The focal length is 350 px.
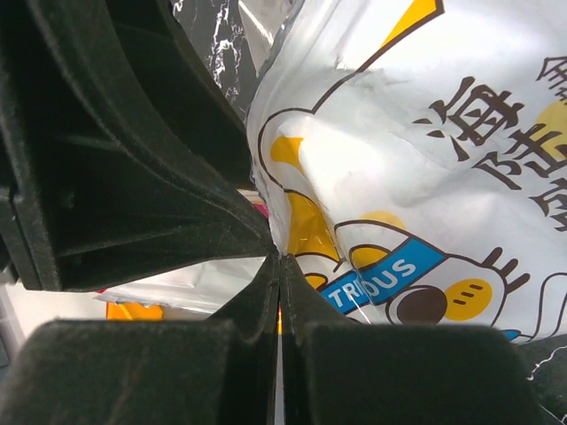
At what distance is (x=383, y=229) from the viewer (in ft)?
0.441

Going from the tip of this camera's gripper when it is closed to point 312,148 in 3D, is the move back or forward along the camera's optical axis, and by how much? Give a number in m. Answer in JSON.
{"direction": "back", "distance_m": 0.026}

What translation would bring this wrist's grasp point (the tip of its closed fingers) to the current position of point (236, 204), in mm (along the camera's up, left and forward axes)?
(23, 14, -36)

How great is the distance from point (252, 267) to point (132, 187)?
9.8 centimetres

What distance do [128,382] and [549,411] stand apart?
40.5cm

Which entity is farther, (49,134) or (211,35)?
(211,35)

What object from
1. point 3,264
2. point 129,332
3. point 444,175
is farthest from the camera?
point 444,175

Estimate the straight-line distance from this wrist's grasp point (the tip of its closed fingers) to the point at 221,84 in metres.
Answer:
0.443

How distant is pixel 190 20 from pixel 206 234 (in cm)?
54.1

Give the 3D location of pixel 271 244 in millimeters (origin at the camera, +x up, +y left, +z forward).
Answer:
(-12, 5, 140)

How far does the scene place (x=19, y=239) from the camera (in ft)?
0.281

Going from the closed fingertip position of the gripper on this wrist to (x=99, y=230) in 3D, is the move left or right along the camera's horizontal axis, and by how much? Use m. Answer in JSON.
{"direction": "left", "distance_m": 0.054}

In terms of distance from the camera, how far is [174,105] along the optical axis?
12.8 centimetres

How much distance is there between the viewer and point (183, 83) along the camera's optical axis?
123 millimetres

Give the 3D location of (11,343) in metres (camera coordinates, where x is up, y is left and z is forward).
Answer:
(-0.808, 1.719, 2.169)

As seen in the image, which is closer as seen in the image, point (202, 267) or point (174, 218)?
point (174, 218)

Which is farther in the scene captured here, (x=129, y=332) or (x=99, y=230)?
(x=99, y=230)

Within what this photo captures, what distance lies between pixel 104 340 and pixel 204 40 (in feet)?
1.916

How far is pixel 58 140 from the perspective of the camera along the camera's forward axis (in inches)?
2.86

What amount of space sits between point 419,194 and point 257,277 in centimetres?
6.5

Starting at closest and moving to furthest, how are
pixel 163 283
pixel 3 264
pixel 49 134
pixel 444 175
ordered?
pixel 49 134, pixel 3 264, pixel 444 175, pixel 163 283

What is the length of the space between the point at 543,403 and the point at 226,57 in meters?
0.546

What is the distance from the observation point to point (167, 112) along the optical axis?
13.0cm

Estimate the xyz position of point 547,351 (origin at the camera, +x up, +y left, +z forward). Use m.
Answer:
(-0.117, -0.228, 0.298)

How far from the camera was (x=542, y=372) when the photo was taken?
11.95 inches

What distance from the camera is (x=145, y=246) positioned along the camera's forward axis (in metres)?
0.124

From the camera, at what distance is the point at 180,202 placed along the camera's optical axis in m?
0.108
